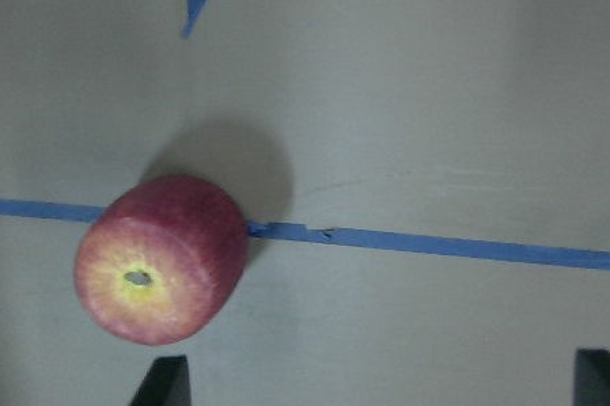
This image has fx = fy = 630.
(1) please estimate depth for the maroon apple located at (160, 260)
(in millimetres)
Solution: 274 mm
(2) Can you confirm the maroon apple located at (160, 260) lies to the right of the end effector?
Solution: no
